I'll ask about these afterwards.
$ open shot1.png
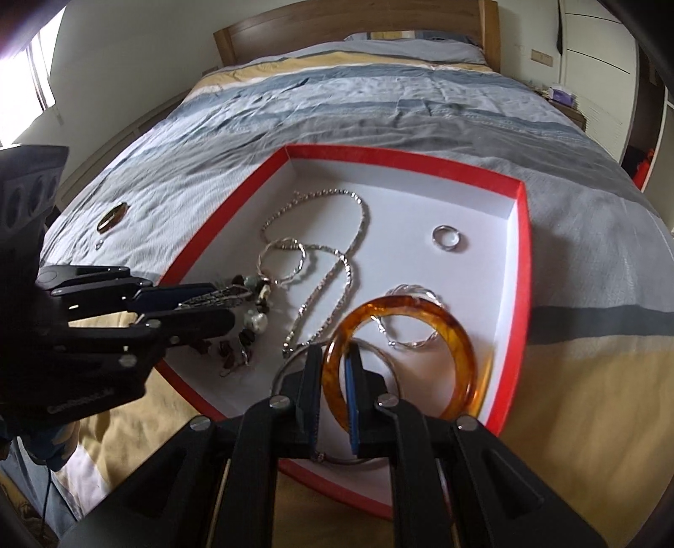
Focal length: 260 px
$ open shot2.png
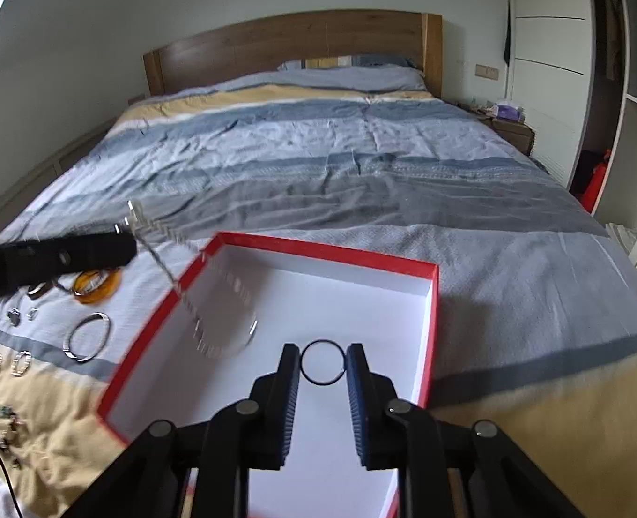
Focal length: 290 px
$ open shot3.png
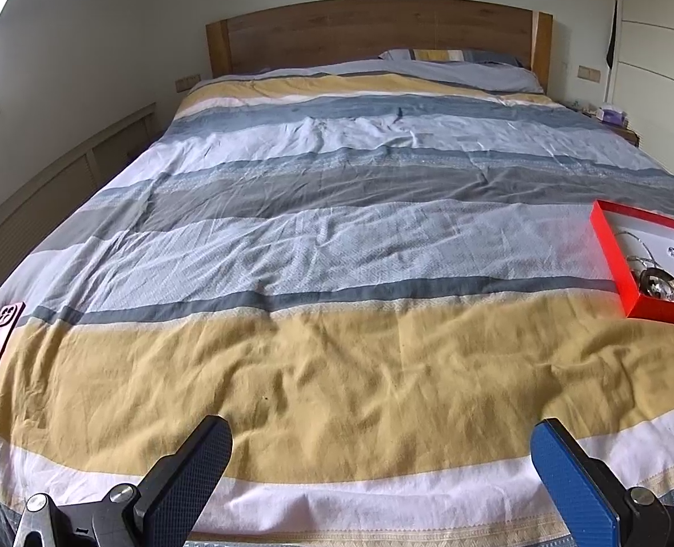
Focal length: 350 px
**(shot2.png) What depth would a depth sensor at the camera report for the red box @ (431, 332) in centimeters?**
Depth: 18 cm.

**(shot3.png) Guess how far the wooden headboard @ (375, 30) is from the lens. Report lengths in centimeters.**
Approximately 151 cm.

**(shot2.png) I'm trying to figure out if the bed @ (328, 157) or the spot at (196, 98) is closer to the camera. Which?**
Going with the bed @ (328, 157).

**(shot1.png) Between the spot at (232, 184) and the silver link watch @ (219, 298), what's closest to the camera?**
The silver link watch @ (219, 298) is closer.

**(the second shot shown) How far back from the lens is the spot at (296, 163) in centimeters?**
Around 51 cm.

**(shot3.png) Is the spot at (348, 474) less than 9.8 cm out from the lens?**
No.

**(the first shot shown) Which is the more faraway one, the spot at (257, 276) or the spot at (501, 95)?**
the spot at (501, 95)

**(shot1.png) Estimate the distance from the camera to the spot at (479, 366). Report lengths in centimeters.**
Approximately 12 cm.

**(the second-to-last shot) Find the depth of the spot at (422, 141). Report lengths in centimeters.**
It's roughly 59 cm from the lens.

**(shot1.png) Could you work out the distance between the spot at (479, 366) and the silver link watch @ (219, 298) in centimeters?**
approx 15 cm

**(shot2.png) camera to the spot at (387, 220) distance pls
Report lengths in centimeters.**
33 cm.

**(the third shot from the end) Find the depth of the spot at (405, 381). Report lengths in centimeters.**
The camera is 12 cm from the spot at (405, 381).

